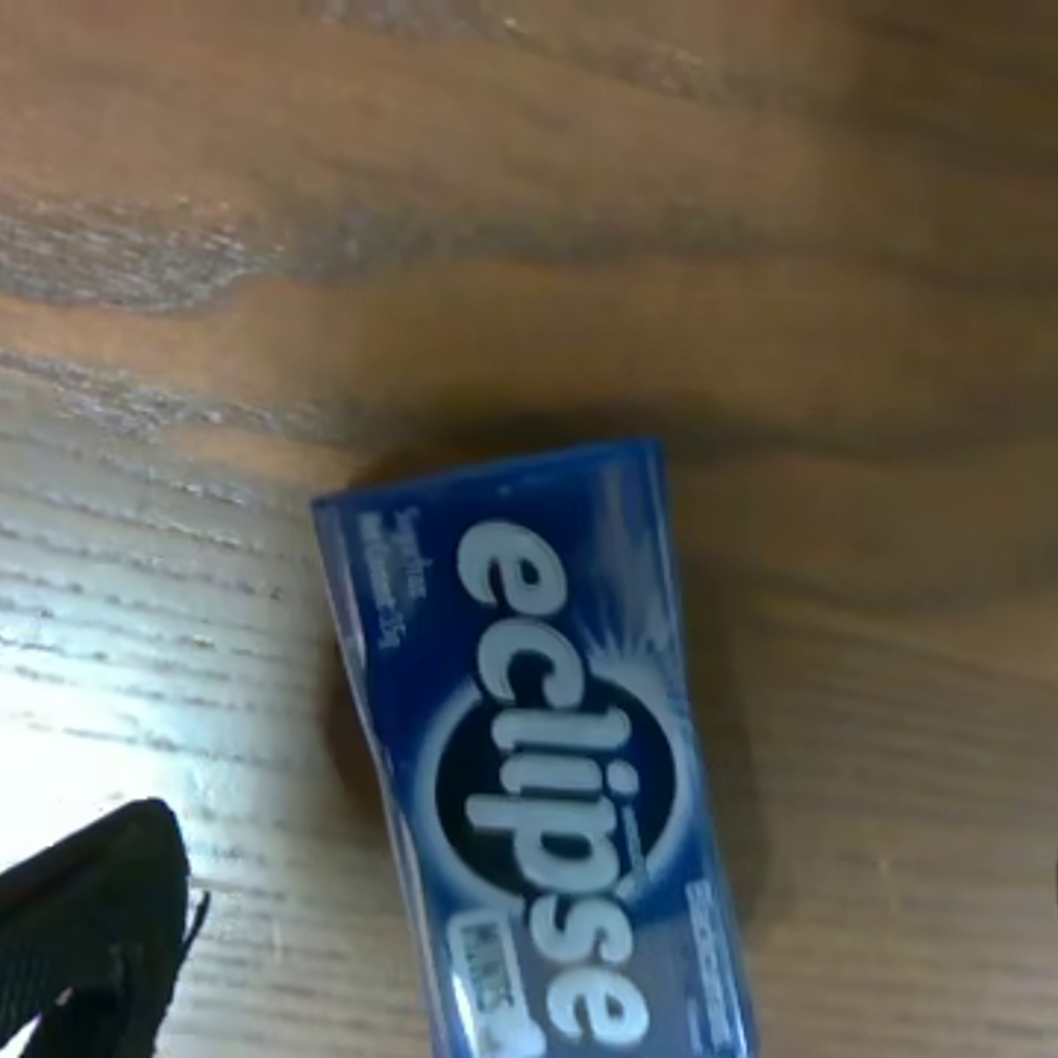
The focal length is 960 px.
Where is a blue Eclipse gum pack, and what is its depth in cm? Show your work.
Pixel: (545, 771)
Opposite edges: (388, 797), (696, 746)
Span in pixels = √((696 − 388)² + (797 − 746)²) = 312 px
Real span ≈ 3.5 cm
Distance from the camera = focal length × real span / span in pixels = 960 × 3.5 / 312 = 10.8 cm
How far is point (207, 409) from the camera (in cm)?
11.7
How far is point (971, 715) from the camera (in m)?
0.136
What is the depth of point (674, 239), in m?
0.123
